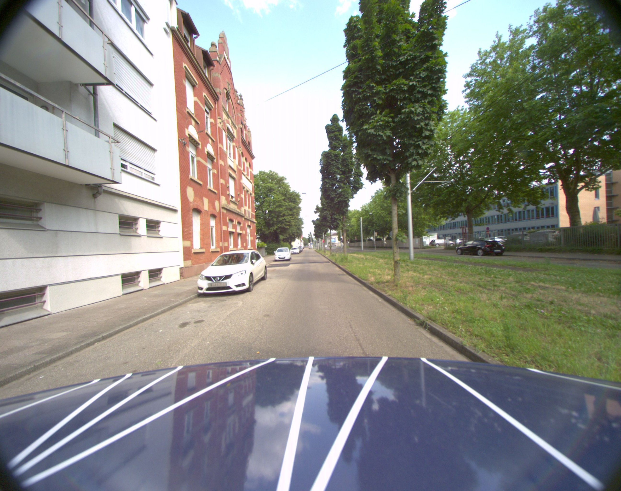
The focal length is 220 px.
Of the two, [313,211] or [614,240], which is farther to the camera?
[313,211]

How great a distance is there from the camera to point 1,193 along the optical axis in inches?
182

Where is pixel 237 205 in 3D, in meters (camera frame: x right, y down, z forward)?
(-6.75, -3.89, 19.90)

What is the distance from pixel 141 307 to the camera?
21.2 ft

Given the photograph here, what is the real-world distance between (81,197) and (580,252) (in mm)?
27712

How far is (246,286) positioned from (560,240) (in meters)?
24.8

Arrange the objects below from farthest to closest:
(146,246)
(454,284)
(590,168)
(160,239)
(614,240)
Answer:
1. (590,168)
2. (614,240)
3. (160,239)
4. (146,246)
5. (454,284)

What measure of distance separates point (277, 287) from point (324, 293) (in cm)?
238

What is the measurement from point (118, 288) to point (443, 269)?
44.6 feet

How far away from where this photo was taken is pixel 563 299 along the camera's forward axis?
17.3 ft

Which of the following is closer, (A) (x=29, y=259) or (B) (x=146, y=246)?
(A) (x=29, y=259)

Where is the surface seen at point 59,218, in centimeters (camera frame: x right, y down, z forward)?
(-660, -78, 569)

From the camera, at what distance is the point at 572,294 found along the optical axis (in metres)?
5.60

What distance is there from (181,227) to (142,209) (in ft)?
8.67

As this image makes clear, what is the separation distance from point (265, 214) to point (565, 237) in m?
38.8

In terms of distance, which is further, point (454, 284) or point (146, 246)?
point (146, 246)

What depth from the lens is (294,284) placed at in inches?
379

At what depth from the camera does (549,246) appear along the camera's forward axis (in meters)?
18.7

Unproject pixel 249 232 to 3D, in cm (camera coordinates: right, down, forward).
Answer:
(-704, -176, 2452)

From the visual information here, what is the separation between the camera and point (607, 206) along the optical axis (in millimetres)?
37848

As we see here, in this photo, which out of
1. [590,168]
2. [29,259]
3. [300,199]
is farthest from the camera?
[300,199]

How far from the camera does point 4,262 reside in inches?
183

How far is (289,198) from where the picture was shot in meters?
49.3
